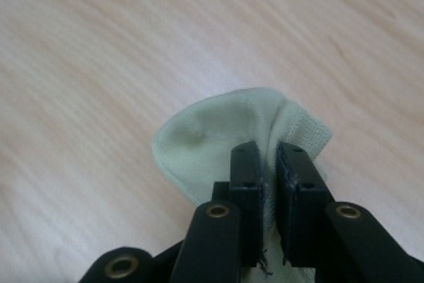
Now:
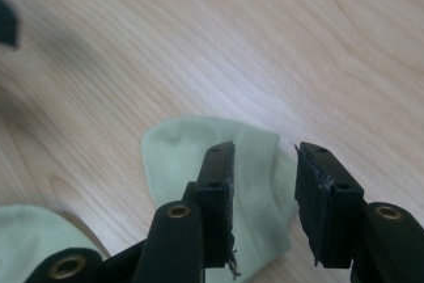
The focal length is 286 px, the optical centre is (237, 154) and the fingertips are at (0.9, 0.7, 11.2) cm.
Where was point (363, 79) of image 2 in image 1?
[366, 129]
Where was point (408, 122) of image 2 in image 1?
[412, 173]
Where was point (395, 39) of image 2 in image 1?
[395, 87]
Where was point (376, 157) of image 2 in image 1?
[383, 211]
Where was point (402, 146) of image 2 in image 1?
[407, 198]
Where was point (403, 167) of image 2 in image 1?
[409, 219]
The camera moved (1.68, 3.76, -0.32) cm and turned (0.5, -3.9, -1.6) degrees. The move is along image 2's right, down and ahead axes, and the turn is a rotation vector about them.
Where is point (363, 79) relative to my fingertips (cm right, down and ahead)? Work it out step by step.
Match in image 1: (366, 129)
Lens distortion: small
Without the rotation = (366, 129) rotated by (-0.5, 3.9, 1.6) degrees = (391, 135)
Parallax in y = 135 − 79 = 56 px
Pixels from centre = 135 − 154 = -19 px
Depth = (focal length × move down − pixels from centre × move ahead) / parallax = (286 × 3.76 − (-19) × (-0.32)) / 56 = (1075.36 − 6.08) / 56 = 1069.28 / 56 = 19.1 cm
Right of the camera = (x − centre x) × depth / focal length = (363 − 237) × 19.1 / 286 = 8.4 cm
Down from the camera = (y − centre y) × depth / focal length = (79 − 154) × 19.1 / 286 = -5.0 cm
Offset = (right, down, depth) − fingertips = (8.4, -5.0, 19.1) − (0.9, 0.7, 11.2) = (7.5, -5.7, 7.9) cm
Between the fingers? no
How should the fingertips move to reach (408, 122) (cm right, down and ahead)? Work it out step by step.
Match in image 1: (412, 173)
Lens distortion: small
Without the rotation = (412, 173) rotated by (-0.5, 3.9, 1.6) degrees = (439, 182)
Parallax in y = 182 − 122 = 60 px
Pixels from centre = 182 − 154 = 28 px
Depth = (focal length × move down − pixels from centre × move ahead) / parallax = (286 × 3.76 − 28 × (-0.32)) / 60 = (1075.36 − (-8.96)) / 60 = 1084.32 / 60 = 18.1 cm
Right of the camera = (x − centre x) × depth / focal length = (408 − 237) × 18.1 / 286 = 10.8 cm
Down from the camera = (y − centre y) × depth / focal length = (122 − 154) × 18.1 / 286 = -2.0 cm
Offset = (right, down, depth) − fingertips = (10.8, -2.0, 18.1) − (0.9, 0.7, 11.2) = (9.9, -2.7, 6.9) cm
Between the fingers? no
